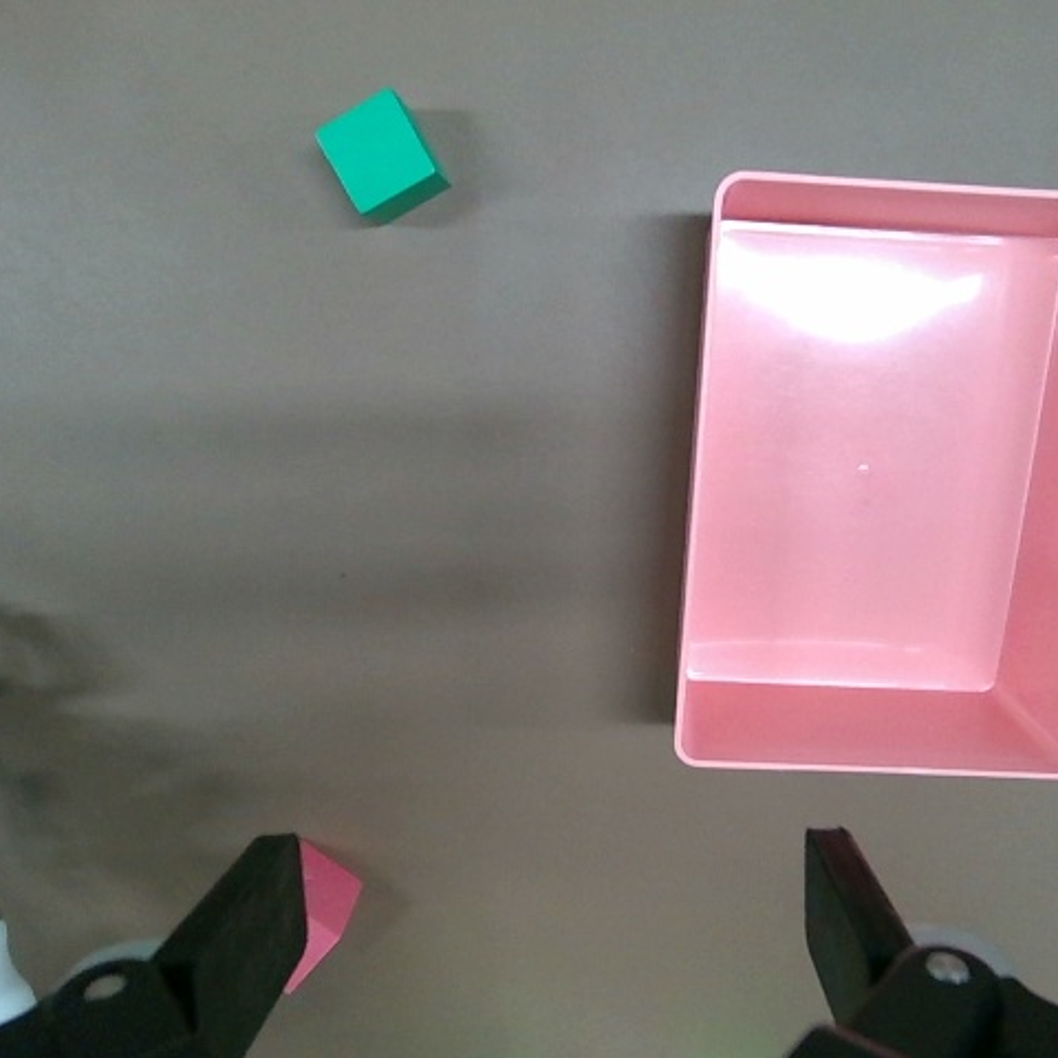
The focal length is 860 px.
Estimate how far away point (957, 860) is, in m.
0.624
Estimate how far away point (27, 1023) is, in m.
0.103
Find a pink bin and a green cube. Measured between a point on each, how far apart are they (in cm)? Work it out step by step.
Pink bin: at (931, 373), depth ≈ 53.6 cm
Green cube: at (389, 170), depth ≈ 45.2 cm
Difference in the image plane ≈ 33.3 cm
Depth difference = 53.6 − 45.2 = 8.4 cm
Total distance = √(difference in the image plane² + depth difference²) = √(33.3² + 8.4²) = 34.3 cm
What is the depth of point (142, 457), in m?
0.544
